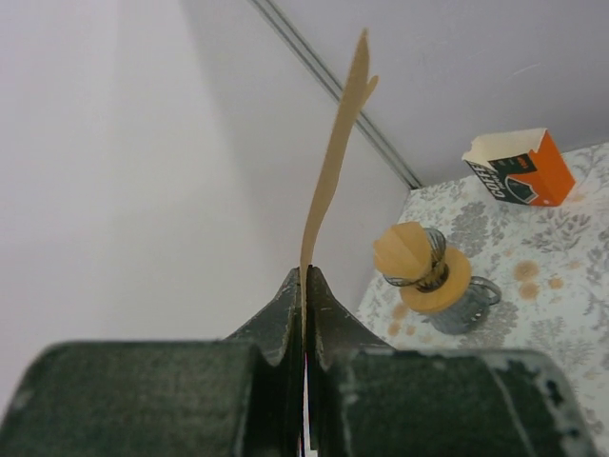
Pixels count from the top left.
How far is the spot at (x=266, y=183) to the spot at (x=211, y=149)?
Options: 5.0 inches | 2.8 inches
5.0 inches
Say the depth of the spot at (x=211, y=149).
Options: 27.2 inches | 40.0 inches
27.2 inches
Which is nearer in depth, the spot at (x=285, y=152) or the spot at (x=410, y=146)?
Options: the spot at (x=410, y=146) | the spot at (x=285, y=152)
the spot at (x=285, y=152)
